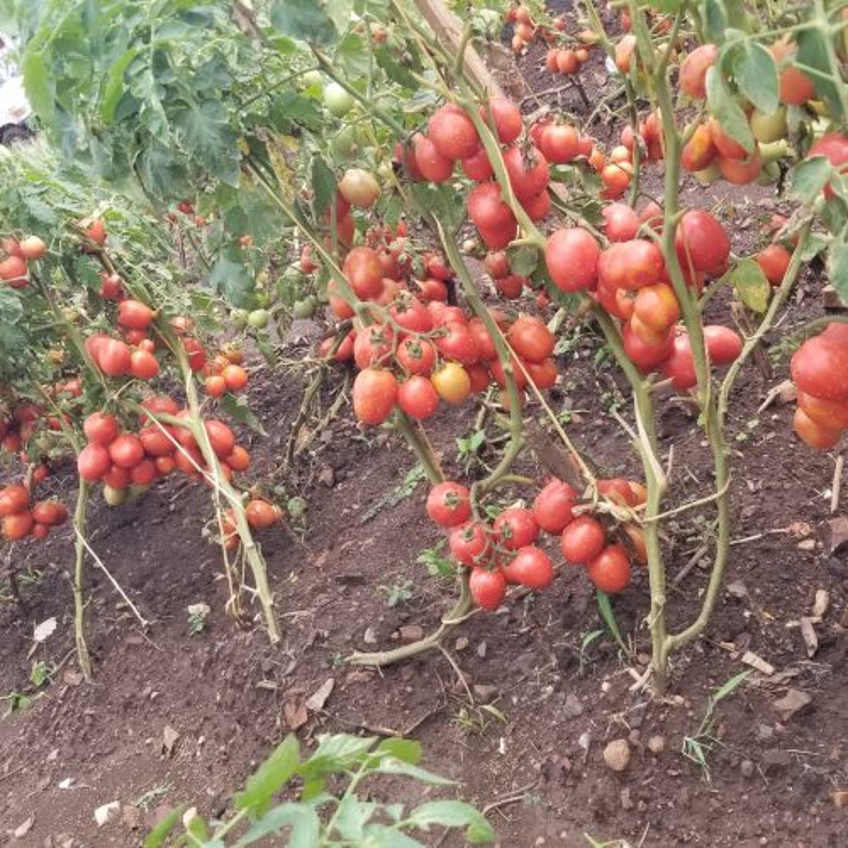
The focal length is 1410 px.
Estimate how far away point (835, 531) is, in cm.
152.4
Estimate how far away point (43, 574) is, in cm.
229.3
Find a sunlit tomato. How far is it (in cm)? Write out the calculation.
Location: (572, 258)
Endpoints: (570, 228), (575, 290)
Span in the image = √((575 - 570)² + (290 - 228)²) = 62 px
Physical span ≈ 5.7 cm
Distance = focal length × physical span / span in the image = 1410 × 5.7 / 62 = 129.6 cm
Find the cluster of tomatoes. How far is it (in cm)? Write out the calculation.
Location: (523, 533)
Endpoints: (448, 538), (643, 540)
Span in the image = √((643 - 448)² + (540 - 538)²) = 195 px
Physical span ≈ 20.0 cm
Distance = focal length × physical span / span in the image = 1410 × 20.0 / 195 = 144.6 cm
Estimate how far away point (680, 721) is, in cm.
140.0
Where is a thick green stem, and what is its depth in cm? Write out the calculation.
Location: (78, 582)
Endpoints: (80, 477), (89, 682)
Span in the image = √((89 - 80)² + (682 - 477)²) = 205 px
Physical span ≈ 28.2 cm
Distance = focal length × physical span / span in the image = 1410 × 28.2 / 205 = 194.0 cm
